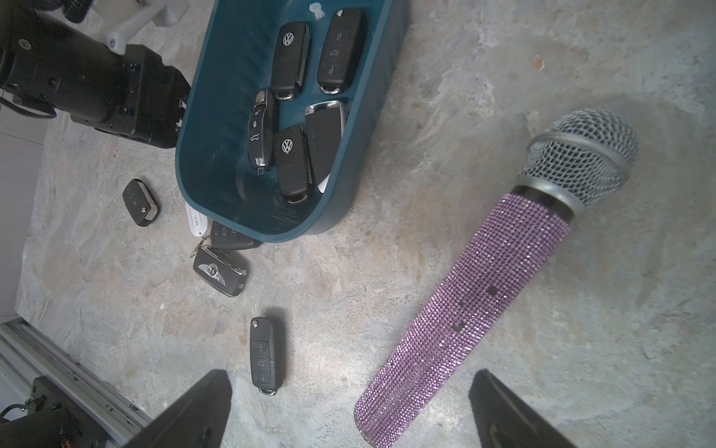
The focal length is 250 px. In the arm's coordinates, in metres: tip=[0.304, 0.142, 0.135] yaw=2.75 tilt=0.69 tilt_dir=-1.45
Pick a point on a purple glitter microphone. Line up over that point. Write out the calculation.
Purple glitter microphone: at (484, 291)
Going straight down, the gripper lands at: (406, 318)
Error right in the image ≈ 0.055 m
Error up in the image ≈ 0.026 m
Image right, in the arm's axes = (cos(yaw), sin(yaw)) = (cos(2.75), sin(2.75)) = (-0.924, 0.382)
Image up, in the arm's axes = (-sin(yaw), cos(yaw)) = (-0.382, -0.924)
Move = error right × image right + error up × image up = 0.055 × (-0.924, 0.382) + 0.026 × (-0.382, -0.924) = (-0.061, -0.003) m
Goal = tip + move = (0.304, 0.142) + (-0.061, -0.003) = (0.243, 0.139) m
Length of the move = √((-0.061)² + (-0.003)²) = 0.061 m
Lined up before the move (within 0.02 m)? 0.061 ≥ 0.02, so no
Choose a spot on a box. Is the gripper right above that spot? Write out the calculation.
Box: at (221, 117)
Going straight down, the gripper lands at: (406, 318)
Error right in the image ≈ -0.174 m
Error up in the image ≈ 0.180 m
Image right, in the arm's axes = (cos(yaw), sin(yaw)) = (cos(2.75), sin(2.75)) = (-0.924, 0.382)
Image up, in the arm's axes = (-sin(yaw), cos(yaw)) = (-0.382, -0.924)
Move = error right × image right + error up × image up = -0.174 × (-0.924, 0.382) + 0.180 × (-0.382, -0.924) = (0.092, -0.233) m
Goal = tip + move = (0.304, 0.142) + (0.092, -0.233) = (0.396, -0.091) m
Length of the move = √(0.092² + (-0.233)²) = 0.251 m
Lined up (within 0.02 m)? 0.251 ≥ 0.02, so no
